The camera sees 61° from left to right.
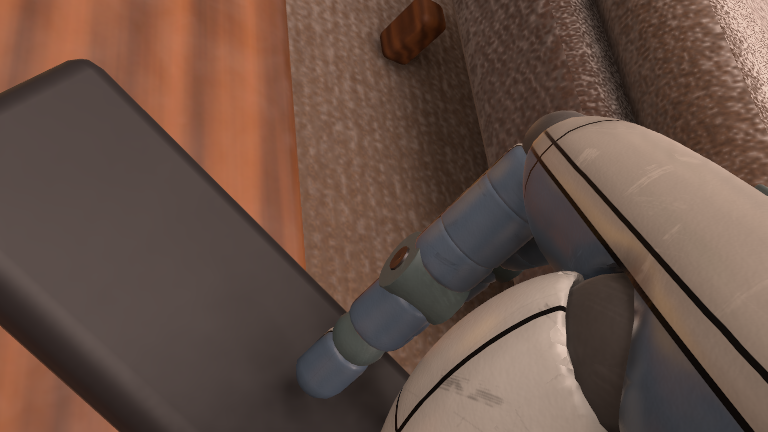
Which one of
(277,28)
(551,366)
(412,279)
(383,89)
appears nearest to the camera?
(551,366)

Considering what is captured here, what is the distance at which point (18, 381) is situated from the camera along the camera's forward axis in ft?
1.07

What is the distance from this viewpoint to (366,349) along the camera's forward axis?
15.6 centimetres

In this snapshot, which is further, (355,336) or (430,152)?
(430,152)

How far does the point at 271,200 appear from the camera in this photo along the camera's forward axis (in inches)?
18.57

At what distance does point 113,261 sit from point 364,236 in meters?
1.10

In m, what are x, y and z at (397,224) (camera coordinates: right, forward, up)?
(0.027, 1.334, -0.017)

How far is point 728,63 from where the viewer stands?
0.89 meters

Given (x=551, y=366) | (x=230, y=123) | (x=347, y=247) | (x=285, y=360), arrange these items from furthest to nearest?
(x=347, y=247), (x=230, y=123), (x=285, y=360), (x=551, y=366)

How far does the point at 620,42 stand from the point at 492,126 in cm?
24.1

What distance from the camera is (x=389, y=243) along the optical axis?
1.30 metres

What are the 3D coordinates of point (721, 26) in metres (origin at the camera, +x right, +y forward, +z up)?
(0.469, 0.915, 0.263)

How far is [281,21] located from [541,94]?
0.60 meters

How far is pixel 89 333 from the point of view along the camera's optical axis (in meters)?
0.15

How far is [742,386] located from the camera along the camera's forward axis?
0.06 metres

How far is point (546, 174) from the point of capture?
0.11m

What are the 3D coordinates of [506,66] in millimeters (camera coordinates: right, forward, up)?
(209, 1125, 255)

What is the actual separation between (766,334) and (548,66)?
1043mm

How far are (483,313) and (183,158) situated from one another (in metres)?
0.13

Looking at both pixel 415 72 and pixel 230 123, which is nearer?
pixel 230 123

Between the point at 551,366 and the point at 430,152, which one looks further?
the point at 430,152

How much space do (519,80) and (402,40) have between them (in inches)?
18.26

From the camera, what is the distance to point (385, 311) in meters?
0.15
